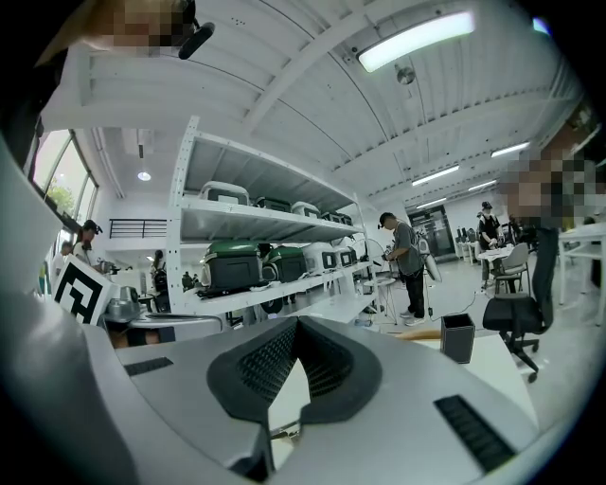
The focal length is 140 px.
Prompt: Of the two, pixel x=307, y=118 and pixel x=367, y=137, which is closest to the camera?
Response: pixel x=307, y=118

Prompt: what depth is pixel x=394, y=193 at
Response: 348 cm

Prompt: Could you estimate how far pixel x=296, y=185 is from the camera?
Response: 122 cm

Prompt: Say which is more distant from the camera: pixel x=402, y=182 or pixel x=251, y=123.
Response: pixel x=402, y=182

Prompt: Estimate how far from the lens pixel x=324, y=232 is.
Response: 139 cm

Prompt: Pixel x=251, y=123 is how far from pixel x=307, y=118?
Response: 70 cm

